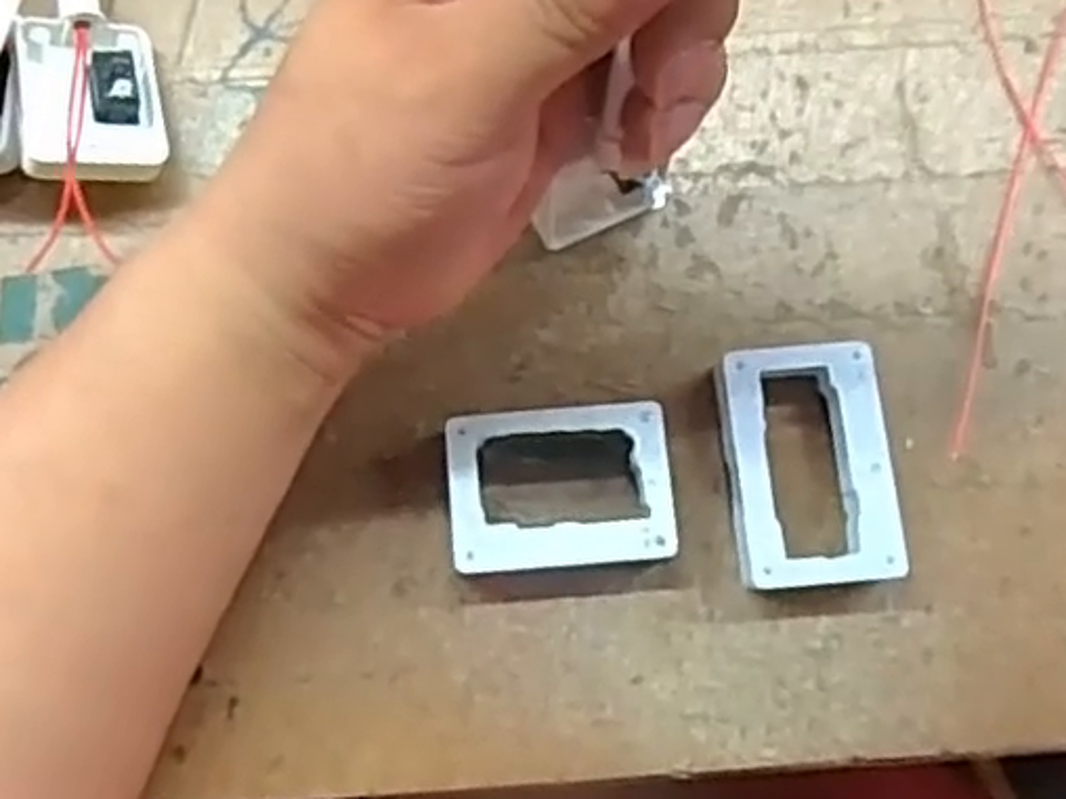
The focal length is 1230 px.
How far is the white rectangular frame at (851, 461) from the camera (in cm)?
32.2
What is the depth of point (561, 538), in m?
0.312
